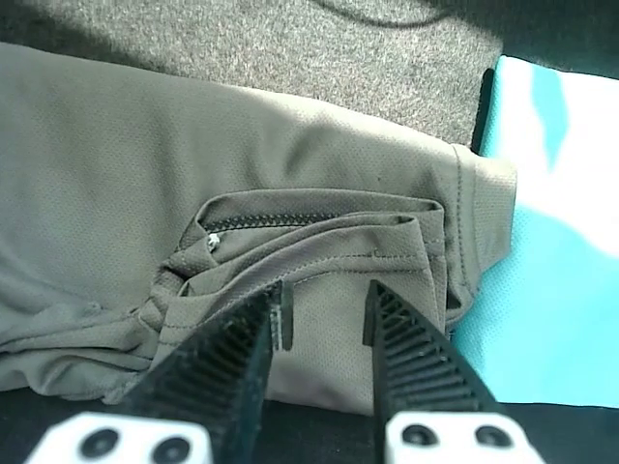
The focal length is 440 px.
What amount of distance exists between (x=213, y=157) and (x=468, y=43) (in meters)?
0.122

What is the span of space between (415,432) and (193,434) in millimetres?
37

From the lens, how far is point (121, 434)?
0.072m

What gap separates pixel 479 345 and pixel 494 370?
0.012 meters

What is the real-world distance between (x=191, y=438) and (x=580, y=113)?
0.630ft

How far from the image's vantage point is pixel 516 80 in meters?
0.186

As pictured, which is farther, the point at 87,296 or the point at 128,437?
the point at 87,296

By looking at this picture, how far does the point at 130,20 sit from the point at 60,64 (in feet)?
0.118

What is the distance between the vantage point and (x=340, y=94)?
7.60 inches

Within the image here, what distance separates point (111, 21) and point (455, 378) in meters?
0.185

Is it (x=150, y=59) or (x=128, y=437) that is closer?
(x=128, y=437)

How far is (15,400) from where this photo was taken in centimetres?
19.4

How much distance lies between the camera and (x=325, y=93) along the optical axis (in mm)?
192

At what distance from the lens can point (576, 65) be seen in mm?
199

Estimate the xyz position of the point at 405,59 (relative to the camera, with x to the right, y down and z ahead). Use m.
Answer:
(0.044, -0.073, 0.193)

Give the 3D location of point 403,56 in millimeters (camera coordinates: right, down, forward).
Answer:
(43, -74, 193)

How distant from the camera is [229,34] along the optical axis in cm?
18.7

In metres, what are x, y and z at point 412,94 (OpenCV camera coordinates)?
(0.048, -0.058, 0.195)

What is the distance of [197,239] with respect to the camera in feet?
0.570

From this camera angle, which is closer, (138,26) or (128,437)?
(128,437)

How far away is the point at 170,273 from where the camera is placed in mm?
175
